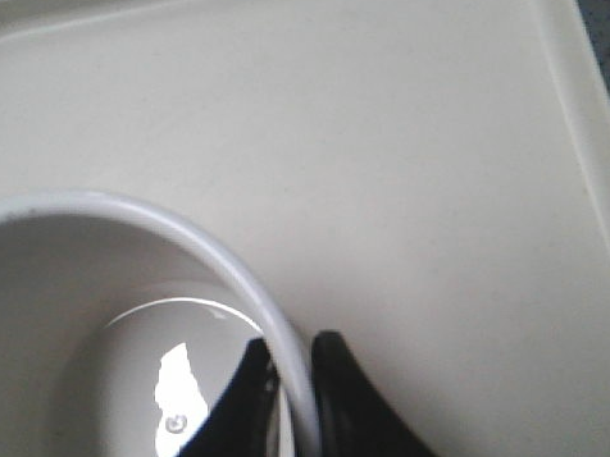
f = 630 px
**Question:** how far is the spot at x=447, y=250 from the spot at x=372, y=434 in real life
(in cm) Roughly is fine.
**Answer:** about 12 centimetres

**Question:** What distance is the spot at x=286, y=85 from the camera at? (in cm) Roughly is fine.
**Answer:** about 21 centimetres

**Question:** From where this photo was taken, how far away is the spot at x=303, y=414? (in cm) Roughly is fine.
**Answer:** about 10 centimetres

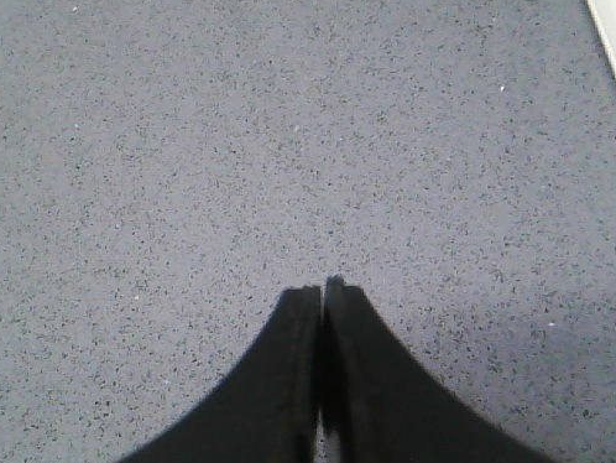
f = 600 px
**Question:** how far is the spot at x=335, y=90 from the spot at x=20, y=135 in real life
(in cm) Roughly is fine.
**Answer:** about 27 centimetres

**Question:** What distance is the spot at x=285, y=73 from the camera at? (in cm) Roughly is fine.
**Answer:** about 46 centimetres

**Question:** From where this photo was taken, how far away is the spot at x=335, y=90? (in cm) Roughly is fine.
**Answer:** about 44 centimetres

